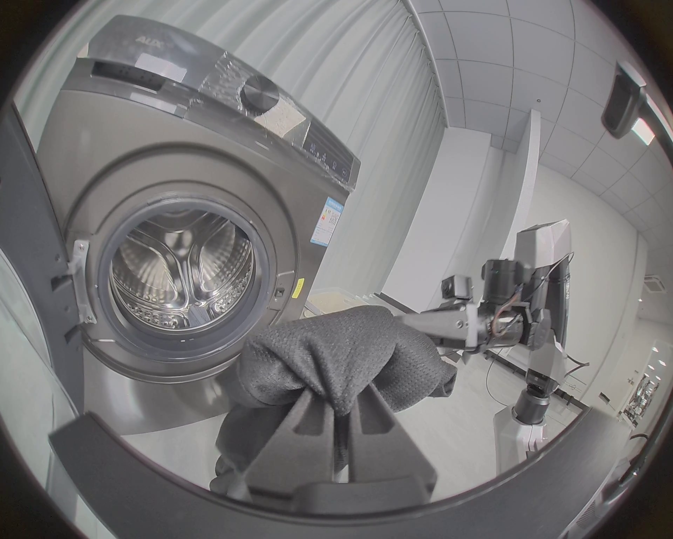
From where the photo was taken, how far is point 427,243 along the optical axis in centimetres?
235.8

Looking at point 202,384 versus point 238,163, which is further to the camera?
point 202,384

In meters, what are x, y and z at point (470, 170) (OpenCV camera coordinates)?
(1.939, -1.424, 2.050)

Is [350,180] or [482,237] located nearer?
[350,180]

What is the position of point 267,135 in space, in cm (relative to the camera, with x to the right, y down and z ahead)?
(-10.8, -20.9, 23.6)

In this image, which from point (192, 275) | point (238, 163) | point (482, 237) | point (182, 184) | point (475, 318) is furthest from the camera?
point (482, 237)

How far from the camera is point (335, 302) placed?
1.082m

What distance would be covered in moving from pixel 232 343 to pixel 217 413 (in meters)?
0.297

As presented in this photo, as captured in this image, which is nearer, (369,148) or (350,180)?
(350,180)

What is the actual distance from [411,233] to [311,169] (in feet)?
7.948

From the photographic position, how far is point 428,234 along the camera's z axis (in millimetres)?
2348

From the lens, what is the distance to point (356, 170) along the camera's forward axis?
41.9cm

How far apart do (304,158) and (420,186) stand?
2394 mm

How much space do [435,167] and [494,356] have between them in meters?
2.794

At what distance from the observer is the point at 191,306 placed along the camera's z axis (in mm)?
502

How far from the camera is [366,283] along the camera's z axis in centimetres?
215.8

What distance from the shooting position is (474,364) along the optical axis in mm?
1561

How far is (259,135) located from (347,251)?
1342 millimetres

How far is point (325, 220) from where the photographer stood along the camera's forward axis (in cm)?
42.3

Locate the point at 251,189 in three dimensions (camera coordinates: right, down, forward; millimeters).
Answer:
(-143, -134, 274)

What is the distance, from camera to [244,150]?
0.746ft

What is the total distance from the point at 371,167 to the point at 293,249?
1.216 meters

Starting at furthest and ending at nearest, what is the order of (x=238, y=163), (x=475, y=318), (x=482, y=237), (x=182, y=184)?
(x=482, y=237)
(x=238, y=163)
(x=182, y=184)
(x=475, y=318)
